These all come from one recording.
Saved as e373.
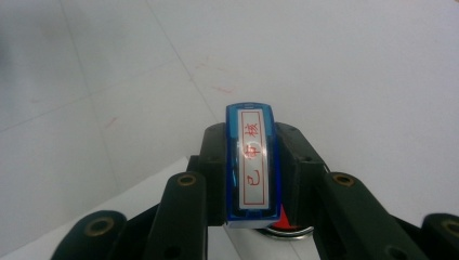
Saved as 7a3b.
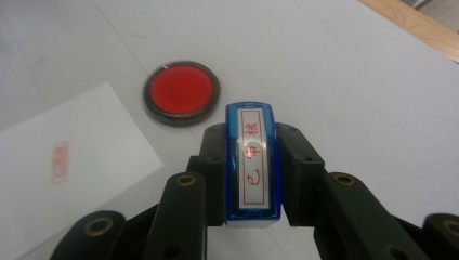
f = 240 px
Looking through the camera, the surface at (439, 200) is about 0.19 meters away.
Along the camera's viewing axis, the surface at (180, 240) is 0.05 meters out.
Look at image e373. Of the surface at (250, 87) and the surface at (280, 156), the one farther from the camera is the surface at (250, 87).
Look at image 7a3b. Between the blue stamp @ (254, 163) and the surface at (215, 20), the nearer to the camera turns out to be the blue stamp @ (254, 163).
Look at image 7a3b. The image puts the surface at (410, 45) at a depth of 0.28 meters.
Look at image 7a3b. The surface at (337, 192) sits 0.07 meters from the camera.
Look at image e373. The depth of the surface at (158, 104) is 0.21 meters.
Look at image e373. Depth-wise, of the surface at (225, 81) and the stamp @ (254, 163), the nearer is the stamp @ (254, 163).
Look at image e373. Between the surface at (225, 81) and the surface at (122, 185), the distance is 0.12 meters.
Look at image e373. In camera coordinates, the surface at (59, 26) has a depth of 0.27 meters.
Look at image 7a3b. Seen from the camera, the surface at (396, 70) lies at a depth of 0.26 meters.
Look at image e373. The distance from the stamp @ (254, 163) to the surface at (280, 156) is 0.01 meters.
